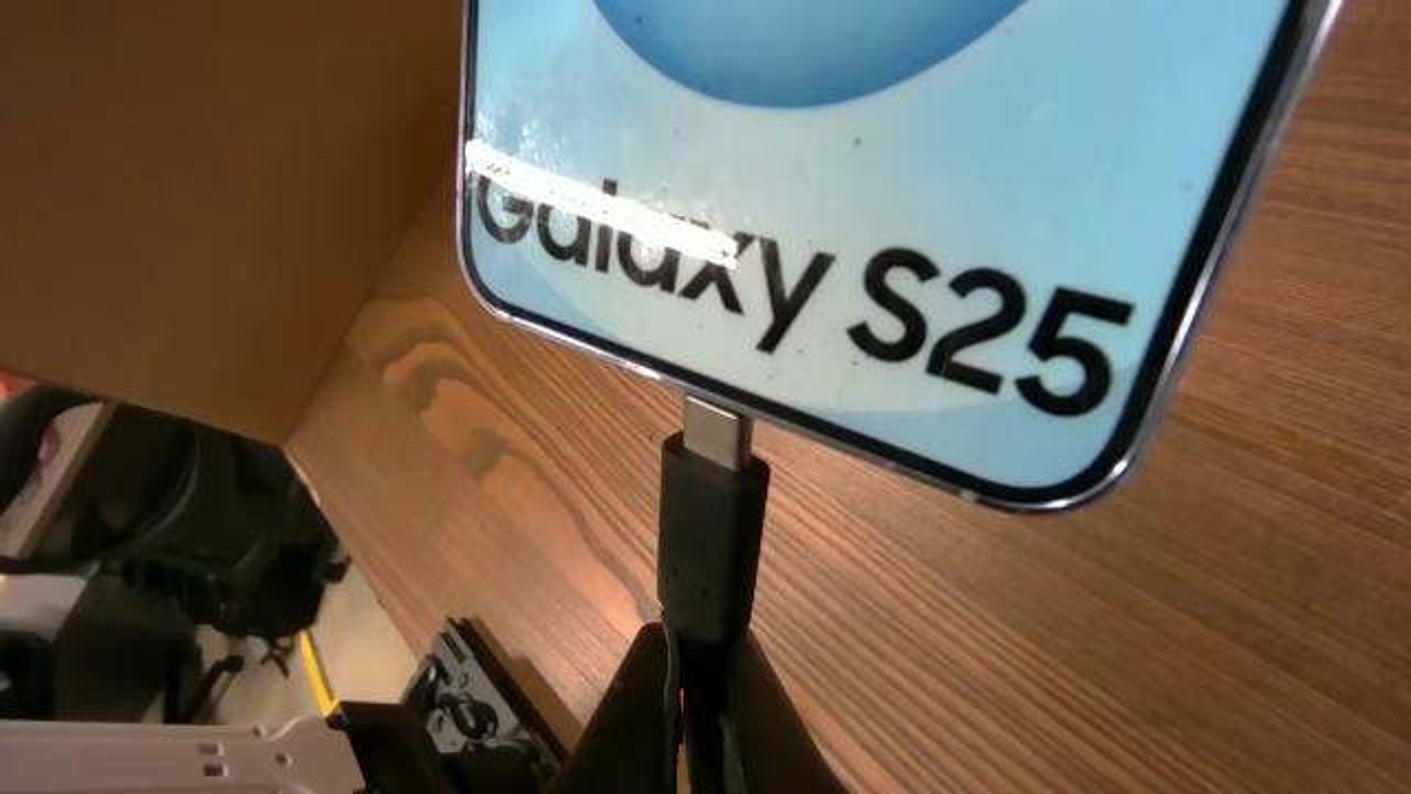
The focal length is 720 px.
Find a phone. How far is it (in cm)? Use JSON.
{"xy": [874, 210], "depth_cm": 5.5}
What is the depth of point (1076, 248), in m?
0.048
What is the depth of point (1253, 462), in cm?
30.6
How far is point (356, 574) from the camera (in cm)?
212.7
